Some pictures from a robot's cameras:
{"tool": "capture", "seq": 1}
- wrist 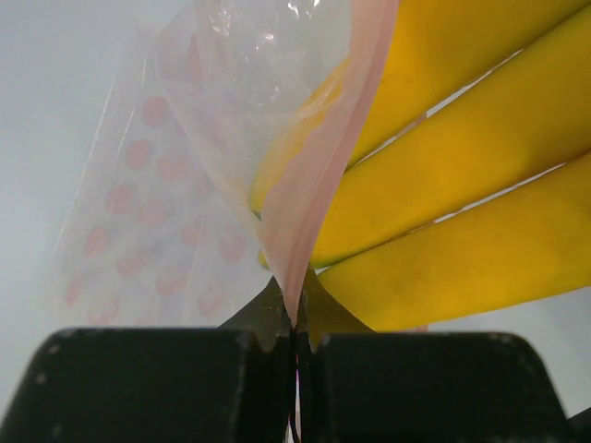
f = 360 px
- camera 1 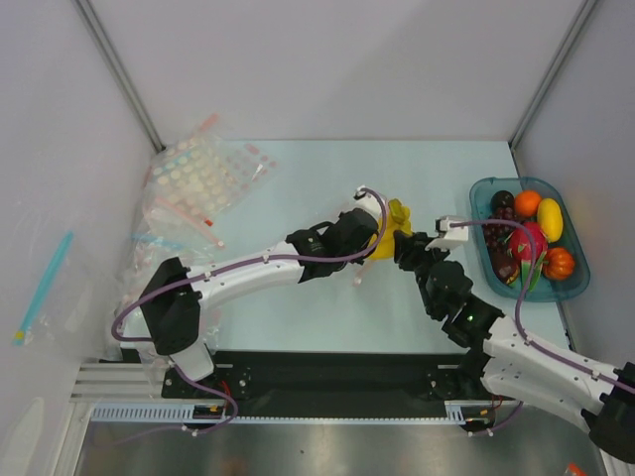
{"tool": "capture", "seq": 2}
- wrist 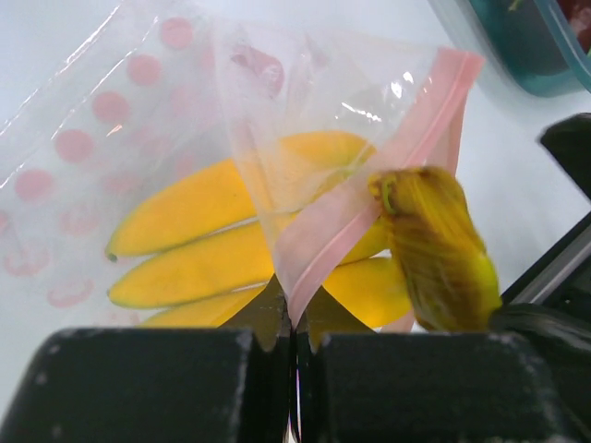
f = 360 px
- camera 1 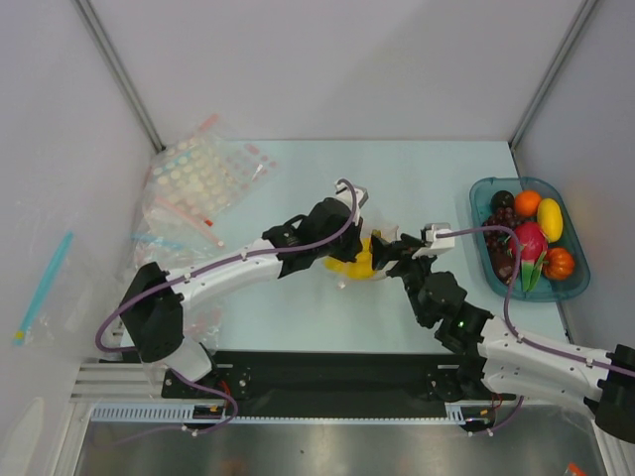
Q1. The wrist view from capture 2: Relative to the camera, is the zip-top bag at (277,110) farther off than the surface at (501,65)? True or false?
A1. false

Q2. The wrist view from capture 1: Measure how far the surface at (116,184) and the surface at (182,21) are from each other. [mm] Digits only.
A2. 152

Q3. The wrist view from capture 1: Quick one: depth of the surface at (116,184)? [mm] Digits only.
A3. 323

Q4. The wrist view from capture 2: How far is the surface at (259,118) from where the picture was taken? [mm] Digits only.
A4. 303

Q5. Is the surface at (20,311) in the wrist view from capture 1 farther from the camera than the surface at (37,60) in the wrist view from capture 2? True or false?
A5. true

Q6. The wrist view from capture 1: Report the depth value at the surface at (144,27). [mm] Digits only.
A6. 329

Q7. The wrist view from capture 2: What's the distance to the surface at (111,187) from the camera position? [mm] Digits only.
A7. 277

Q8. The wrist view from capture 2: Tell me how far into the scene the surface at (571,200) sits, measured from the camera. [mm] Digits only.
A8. 418

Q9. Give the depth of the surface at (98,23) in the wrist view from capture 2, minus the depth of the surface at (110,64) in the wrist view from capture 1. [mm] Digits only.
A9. -49

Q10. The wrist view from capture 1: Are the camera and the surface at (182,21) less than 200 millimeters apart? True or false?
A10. false

